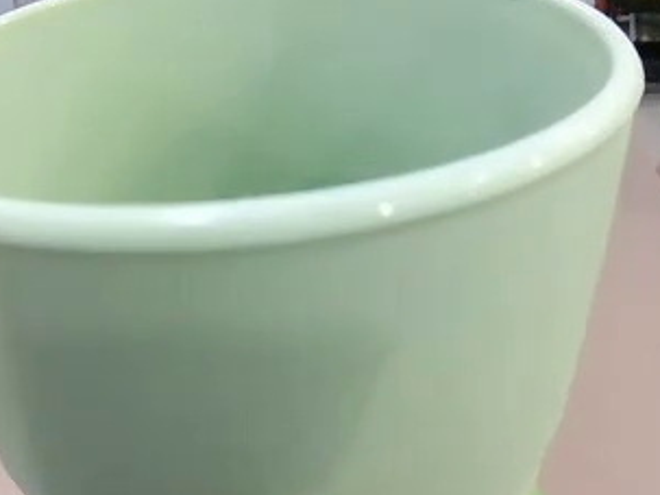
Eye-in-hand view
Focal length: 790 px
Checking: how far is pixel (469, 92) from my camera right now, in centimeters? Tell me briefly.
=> The z-distance from the camera to pixel (469, 92) is 10.5 cm.
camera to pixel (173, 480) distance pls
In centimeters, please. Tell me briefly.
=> The depth of pixel (173, 480) is 6.4 cm.
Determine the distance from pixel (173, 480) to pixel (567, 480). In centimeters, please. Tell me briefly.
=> The distance separating pixel (173, 480) and pixel (567, 480) is roughly 19.8 cm.
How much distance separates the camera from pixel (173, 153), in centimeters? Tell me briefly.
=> The camera sees pixel (173, 153) at a depth of 11.8 cm.
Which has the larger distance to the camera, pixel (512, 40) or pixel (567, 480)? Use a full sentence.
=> Of pixel (512, 40) and pixel (567, 480), the one farther from the camera is pixel (567, 480).
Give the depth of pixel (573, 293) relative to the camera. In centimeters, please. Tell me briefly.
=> The camera depth at pixel (573, 293) is 6.8 cm.
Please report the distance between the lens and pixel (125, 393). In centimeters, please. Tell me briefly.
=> The camera depth at pixel (125, 393) is 5.8 cm.
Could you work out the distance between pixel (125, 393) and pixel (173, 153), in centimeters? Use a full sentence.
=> Measured in 3D, the distance from pixel (125, 393) to pixel (173, 153) is 6.6 cm.
